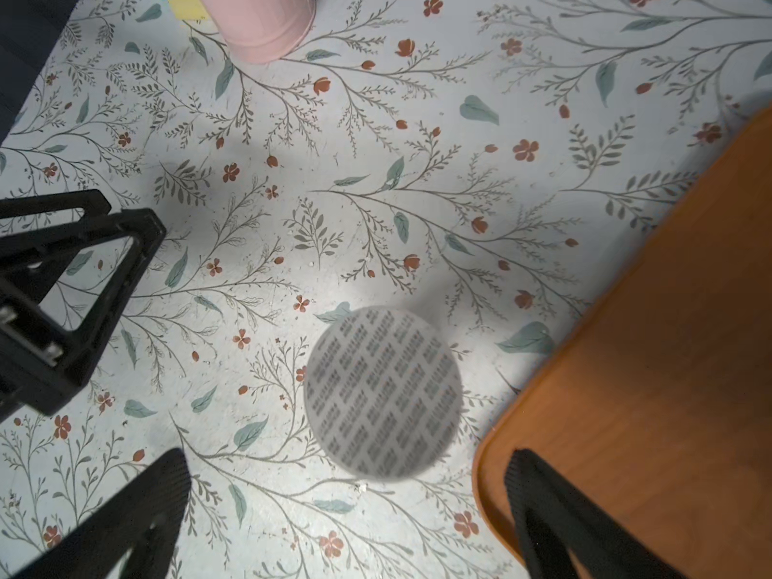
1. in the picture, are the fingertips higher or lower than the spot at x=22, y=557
Higher.
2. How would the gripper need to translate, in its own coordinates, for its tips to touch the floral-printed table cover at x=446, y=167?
Right by 6.8 cm, up by 5.2 cm, forward by 19.1 cm.
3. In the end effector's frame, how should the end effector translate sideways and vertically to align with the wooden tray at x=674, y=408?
Right by 18.2 cm, down by 5.4 cm.
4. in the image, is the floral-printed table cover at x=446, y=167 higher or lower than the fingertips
Higher.
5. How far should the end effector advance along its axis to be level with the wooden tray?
7.4 cm.
